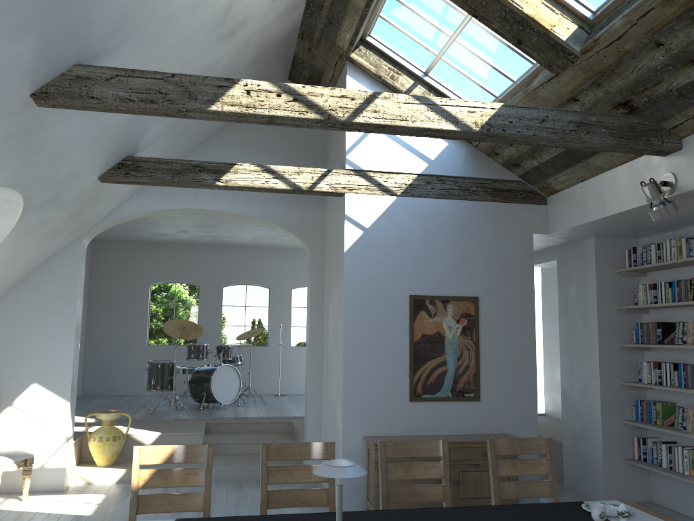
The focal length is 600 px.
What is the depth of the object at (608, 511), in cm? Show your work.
Edge pixels: (582, 508), (631, 508)
True span ≈ 26.6 cm
Span in pixels = 631 − 582 = 49 px
Depth = focal length × true span ÷ span in pixels = 600 × 26.6 ÷ 49 = 325.7 cm
